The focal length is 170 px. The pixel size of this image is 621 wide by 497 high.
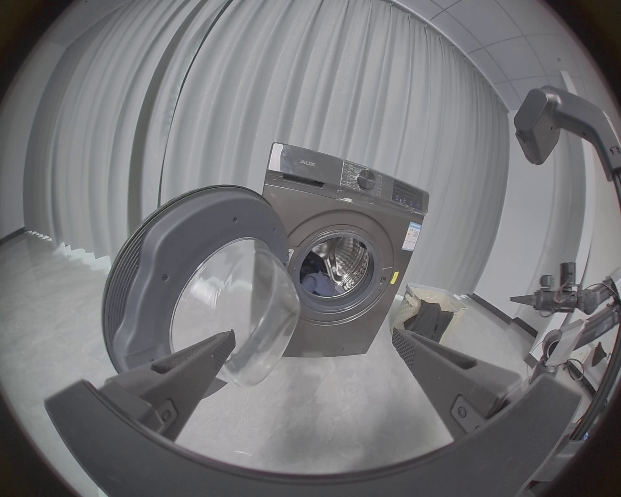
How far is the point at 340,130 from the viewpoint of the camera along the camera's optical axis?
3.010 ft

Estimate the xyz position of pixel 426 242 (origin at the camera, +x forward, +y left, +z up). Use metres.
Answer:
(1.354, -1.064, 0.045)

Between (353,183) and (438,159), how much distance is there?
1227mm

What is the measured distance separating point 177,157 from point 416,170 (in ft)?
5.42

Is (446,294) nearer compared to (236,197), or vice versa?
(236,197)

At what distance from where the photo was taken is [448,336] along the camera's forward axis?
80.4 centimetres

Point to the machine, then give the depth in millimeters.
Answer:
(363, 324), 694 millimeters

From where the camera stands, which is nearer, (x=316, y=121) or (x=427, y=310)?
(x=427, y=310)

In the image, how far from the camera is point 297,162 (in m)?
0.44

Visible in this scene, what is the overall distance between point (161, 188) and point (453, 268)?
2722 millimetres

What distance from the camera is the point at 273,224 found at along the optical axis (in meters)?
0.36

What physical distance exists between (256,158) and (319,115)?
476 mm

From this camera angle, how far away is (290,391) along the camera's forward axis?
1.778 feet

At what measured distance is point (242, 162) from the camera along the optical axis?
2.922 feet

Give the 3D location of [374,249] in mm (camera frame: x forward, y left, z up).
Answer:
(587, -230, -7)

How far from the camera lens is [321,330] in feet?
2.17

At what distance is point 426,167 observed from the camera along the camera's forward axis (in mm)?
1095
